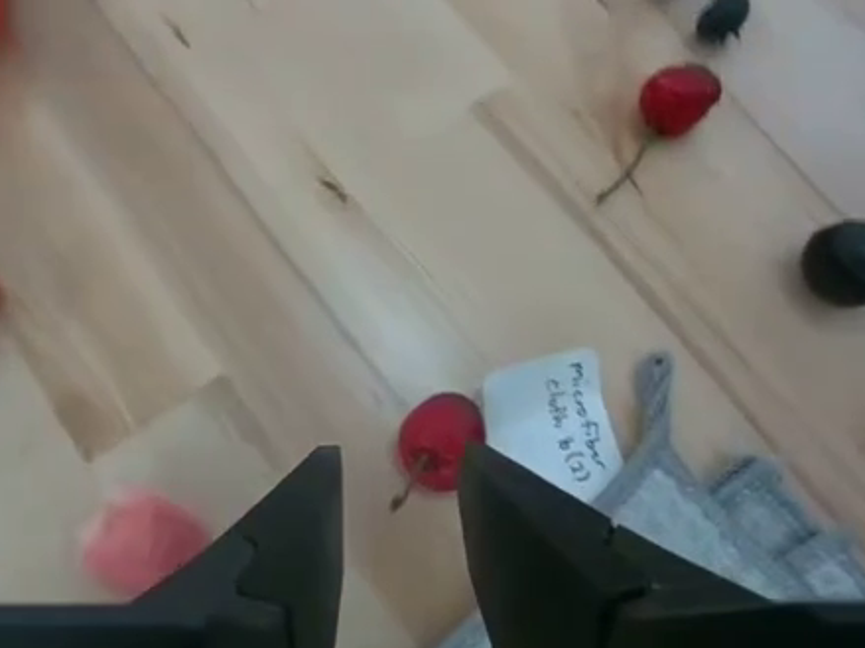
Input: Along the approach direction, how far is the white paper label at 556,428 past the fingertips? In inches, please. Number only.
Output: 2.4
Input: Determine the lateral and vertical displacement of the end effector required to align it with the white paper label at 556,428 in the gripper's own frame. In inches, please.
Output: 1.9 to the right; 0.9 down
